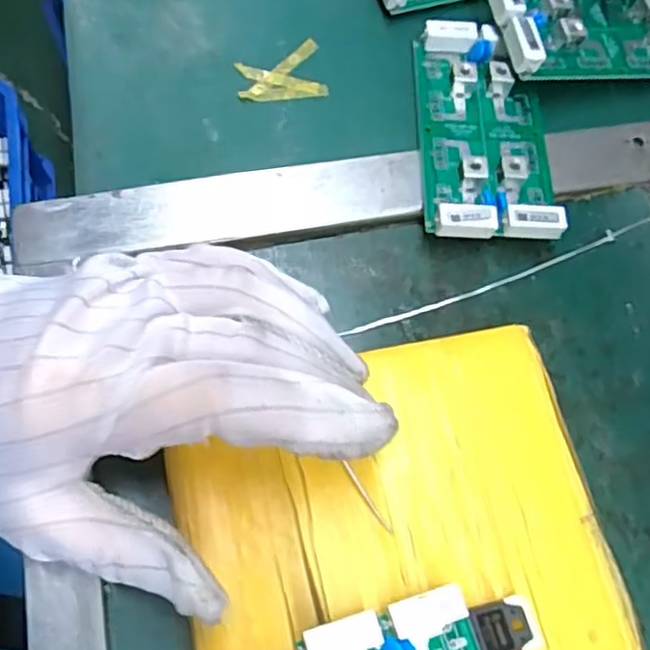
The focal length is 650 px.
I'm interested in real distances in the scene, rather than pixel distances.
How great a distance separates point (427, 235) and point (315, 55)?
0.103 meters

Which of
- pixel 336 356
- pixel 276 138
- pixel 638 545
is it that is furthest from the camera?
pixel 276 138

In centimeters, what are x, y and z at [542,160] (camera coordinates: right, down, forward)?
(9.2, -7.0, 28.5)

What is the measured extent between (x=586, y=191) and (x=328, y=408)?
174 millimetres

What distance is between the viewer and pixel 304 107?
291 millimetres

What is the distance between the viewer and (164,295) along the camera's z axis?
195 mm

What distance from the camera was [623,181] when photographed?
0.953 ft

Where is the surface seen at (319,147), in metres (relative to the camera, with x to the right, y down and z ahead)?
(-0.003, -0.076, 0.279)

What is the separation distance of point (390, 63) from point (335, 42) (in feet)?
0.094

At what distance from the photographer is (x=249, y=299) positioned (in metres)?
0.201

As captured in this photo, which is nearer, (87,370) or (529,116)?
(87,370)

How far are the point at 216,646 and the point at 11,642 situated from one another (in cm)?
17.3

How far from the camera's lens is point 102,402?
0.555ft

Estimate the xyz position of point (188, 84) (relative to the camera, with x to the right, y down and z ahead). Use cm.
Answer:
(-6.1, -10.7, 28.9)

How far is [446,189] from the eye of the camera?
268 mm

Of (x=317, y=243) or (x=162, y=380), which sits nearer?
(x=162, y=380)

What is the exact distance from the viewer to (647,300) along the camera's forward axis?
274mm

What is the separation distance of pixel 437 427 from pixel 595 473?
65mm

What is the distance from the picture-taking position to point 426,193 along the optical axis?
0.273 m

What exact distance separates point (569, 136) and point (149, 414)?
0.224m

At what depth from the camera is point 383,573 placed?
21.6 cm

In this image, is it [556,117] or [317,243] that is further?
[556,117]

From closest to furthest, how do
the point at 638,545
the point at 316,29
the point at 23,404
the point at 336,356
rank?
the point at 23,404
the point at 336,356
the point at 638,545
the point at 316,29
